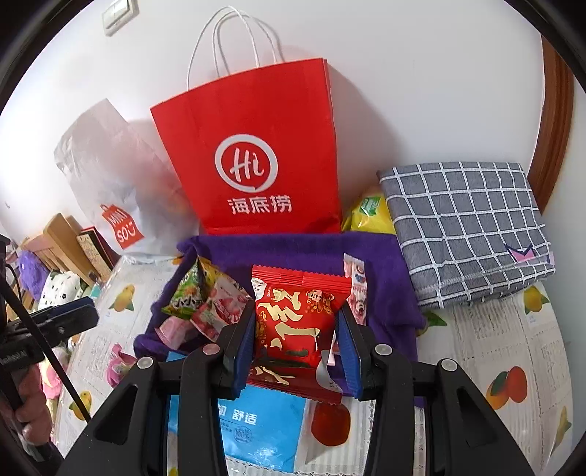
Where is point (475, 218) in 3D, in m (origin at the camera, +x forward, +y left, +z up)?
(0.275, -0.284, 0.050)

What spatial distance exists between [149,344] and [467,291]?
40.9cm

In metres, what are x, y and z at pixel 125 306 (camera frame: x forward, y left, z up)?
(0.322, 0.324, -0.107)

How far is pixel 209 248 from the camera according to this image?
1.196 ft

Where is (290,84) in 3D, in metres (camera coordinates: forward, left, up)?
(0.188, 0.008, 0.171)

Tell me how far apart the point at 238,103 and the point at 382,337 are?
30.6cm

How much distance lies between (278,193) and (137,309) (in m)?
0.313

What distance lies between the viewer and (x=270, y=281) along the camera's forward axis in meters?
0.117

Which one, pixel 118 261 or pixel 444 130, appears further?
pixel 118 261

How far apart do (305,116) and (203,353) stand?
235mm

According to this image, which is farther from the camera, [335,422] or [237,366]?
[335,422]

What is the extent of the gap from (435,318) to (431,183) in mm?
206

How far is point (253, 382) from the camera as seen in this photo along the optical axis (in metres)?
0.100

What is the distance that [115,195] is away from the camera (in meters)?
0.260

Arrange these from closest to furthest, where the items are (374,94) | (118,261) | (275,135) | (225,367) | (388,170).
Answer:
(225,367), (275,135), (374,94), (388,170), (118,261)

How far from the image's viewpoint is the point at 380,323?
0.238 metres

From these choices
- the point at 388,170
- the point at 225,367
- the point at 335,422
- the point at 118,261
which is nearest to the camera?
the point at 225,367

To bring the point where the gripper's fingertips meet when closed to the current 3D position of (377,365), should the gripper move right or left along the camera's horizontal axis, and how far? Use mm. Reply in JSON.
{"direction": "right", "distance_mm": 28}

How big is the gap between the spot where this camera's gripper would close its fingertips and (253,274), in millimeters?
35

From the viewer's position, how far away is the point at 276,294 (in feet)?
0.360

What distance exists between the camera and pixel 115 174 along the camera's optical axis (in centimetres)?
24.0

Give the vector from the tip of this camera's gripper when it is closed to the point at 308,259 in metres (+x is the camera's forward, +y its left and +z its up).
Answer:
(0.203, -0.014, 0.021)

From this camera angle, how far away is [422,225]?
0.278 m

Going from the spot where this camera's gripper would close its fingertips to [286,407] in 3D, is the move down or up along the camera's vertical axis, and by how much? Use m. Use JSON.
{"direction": "down", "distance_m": 0.092}

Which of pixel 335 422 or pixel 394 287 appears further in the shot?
pixel 394 287

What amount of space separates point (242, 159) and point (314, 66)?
0.463 feet

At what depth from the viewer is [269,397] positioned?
0.518ft
